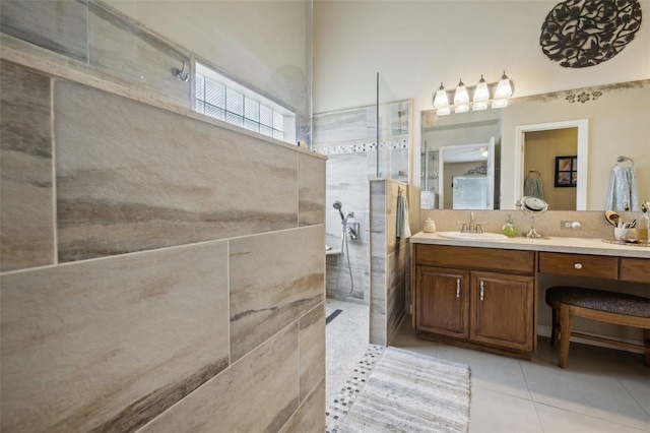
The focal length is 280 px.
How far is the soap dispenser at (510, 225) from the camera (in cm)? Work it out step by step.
Endpoints: (510, 215), (510, 237)
Real size ≈ 19.0 cm
Apparent size = 237 − 215 = 22 px
Depth = focal length × real size ÷ apparent size = 280 × 19.0 ÷ 22 = 241.8 cm
